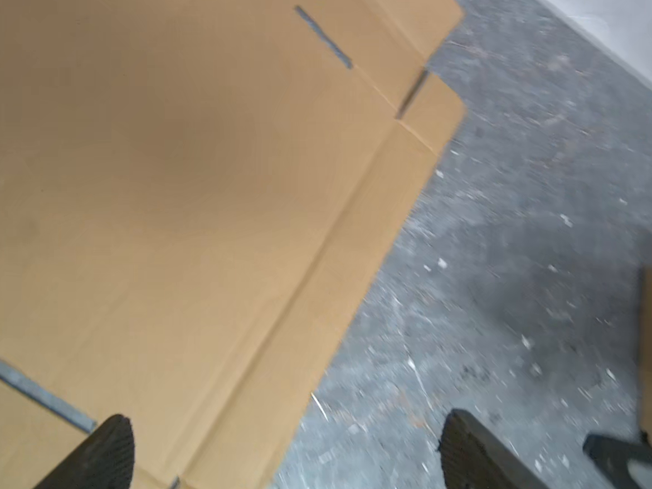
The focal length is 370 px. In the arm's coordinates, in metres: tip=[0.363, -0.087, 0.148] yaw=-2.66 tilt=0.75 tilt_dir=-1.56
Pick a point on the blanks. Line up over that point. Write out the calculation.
Blanks: pixel (102, 169)
Going straight down, the gripper lands at: (192, 361)
Error right in the picture: about -0.055 m
Error up in the picture: about 0.101 m
Picture right, in the arm's axes = (cos(yaw), sin(yaw)) = (cos(-2.66), sin(-2.66)) = (-0.886, -0.463)
Picture up, in the arm's axes = (-sin(yaw), cos(yaw)) = (0.463, -0.886)
Move = error right * picture right + error up * picture up = -0.055 * (-0.886, -0.463) + 0.101 * (0.463, -0.886) = (0.095, -0.064) m
Target = tip + move = (0.363, -0.087) + (0.095, -0.064) = (0.458, -0.151) m
Distance to move = sqrt(0.095^2 + (-0.064)^2) = 0.115 m
Lined up before moving (within 0.02 m)? 0.115 >= 0.02, so no
